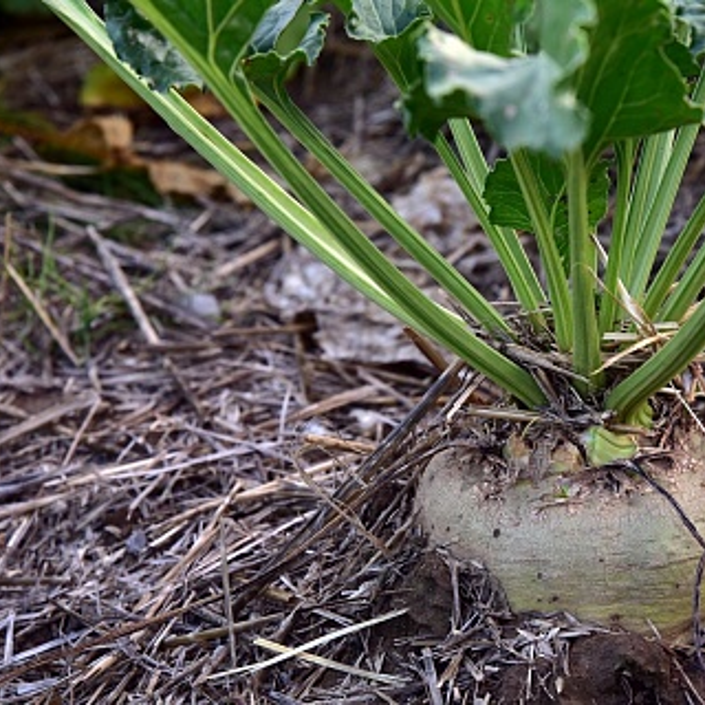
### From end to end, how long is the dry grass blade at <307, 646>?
About 7.6 centimeters.

